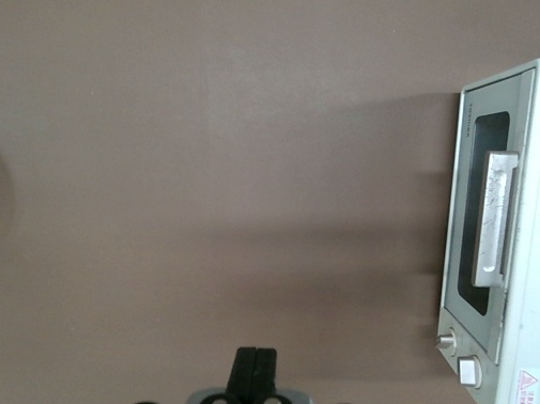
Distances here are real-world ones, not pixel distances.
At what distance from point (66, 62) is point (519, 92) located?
0.558 metres

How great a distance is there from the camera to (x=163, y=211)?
600 mm

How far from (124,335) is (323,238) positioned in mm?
336

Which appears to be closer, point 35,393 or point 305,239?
point 305,239

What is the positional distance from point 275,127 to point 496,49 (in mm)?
314

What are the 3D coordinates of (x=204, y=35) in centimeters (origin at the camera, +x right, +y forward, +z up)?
(-8.7, 56.8, 22.3)

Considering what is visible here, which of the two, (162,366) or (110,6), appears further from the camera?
(162,366)

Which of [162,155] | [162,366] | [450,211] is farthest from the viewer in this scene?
[162,366]

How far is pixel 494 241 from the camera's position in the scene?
15.07 inches

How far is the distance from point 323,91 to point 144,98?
24.6 cm

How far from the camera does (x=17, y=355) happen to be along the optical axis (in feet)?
2.105

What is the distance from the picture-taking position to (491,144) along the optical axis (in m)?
0.443

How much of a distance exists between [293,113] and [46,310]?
0.473m

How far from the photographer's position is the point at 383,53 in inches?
21.86

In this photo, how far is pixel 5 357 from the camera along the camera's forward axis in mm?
643

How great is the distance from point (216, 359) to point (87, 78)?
44.7 centimetres

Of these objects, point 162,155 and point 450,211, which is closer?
point 450,211

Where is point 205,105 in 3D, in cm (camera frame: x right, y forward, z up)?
(-8.8, 57.9, 13.3)

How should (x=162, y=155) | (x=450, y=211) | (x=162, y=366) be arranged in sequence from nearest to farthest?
1. (x=450, y=211)
2. (x=162, y=155)
3. (x=162, y=366)

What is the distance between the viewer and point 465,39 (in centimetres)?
54.6

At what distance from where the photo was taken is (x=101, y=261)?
0.615 meters

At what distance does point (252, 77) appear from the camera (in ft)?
1.870

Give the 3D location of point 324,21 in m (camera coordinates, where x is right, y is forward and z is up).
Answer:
(0.073, 0.556, 0.239)
